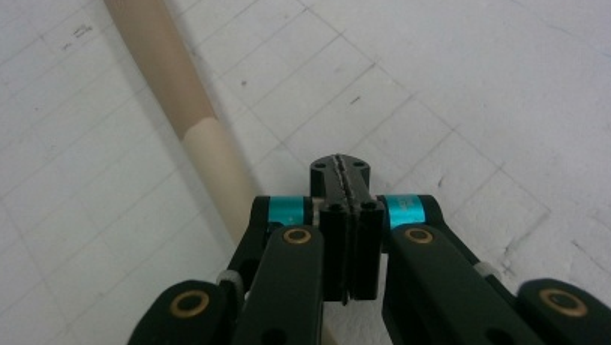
the spot at pixel (326, 83) observed depth	0.126 metres
the spot at pixel (137, 104) observed depth	0.132 metres
the spot at pixel (392, 272) observed depth	0.069 metres
the spot at pixel (18, 320) observed depth	0.111 metres
